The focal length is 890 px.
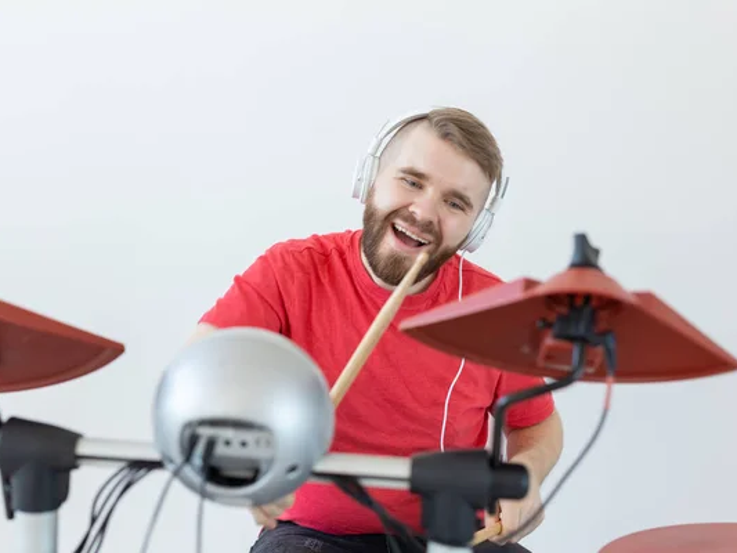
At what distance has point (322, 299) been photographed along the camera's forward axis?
4.03 feet

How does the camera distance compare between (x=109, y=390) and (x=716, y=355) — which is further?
(x=109, y=390)

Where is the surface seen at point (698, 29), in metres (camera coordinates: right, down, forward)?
(0.55, -0.41, 1.48)

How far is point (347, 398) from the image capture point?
1189 mm

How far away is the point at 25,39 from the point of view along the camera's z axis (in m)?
1.58

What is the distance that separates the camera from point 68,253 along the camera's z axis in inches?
62.1

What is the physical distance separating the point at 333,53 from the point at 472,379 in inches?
26.2

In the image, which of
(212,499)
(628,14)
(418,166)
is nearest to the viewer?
(212,499)

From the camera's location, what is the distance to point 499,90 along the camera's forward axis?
152cm

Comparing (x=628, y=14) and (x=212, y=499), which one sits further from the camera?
(x=628, y=14)

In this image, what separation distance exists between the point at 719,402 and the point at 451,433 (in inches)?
21.5

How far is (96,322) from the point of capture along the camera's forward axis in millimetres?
1584

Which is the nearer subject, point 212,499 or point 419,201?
point 212,499

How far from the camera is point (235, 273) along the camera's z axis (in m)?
1.57

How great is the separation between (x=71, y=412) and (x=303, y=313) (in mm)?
626

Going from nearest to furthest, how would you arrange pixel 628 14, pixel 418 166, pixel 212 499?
pixel 212 499, pixel 418 166, pixel 628 14

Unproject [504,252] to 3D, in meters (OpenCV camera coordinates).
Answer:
(0.23, -0.04, 1.52)

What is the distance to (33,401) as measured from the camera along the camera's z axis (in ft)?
5.23

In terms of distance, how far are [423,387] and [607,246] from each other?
19.2 inches

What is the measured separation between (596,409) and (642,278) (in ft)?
0.77

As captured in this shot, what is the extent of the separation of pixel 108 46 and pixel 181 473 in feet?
3.82

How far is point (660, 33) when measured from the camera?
1.49 meters

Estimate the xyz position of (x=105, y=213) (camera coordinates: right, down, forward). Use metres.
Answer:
(-0.47, -0.11, 1.58)
